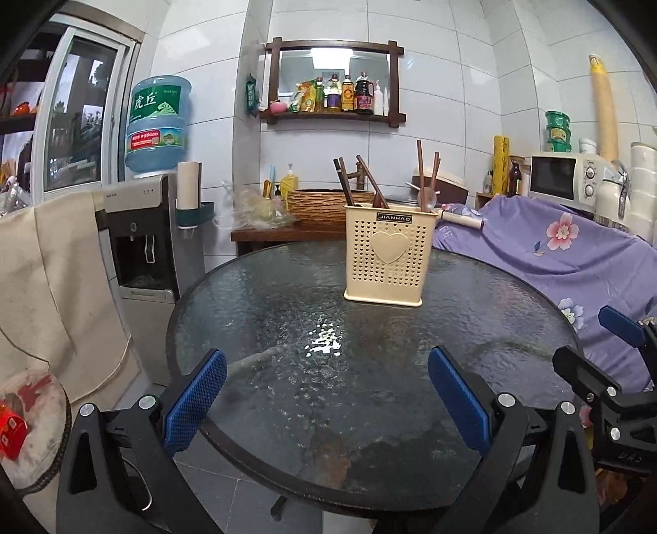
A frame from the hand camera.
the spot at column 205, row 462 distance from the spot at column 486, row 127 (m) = 2.21
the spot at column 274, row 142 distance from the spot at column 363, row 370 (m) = 1.31
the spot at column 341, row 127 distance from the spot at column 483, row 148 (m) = 0.88
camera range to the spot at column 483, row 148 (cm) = 119
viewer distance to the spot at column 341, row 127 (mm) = 1191
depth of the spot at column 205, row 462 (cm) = 66
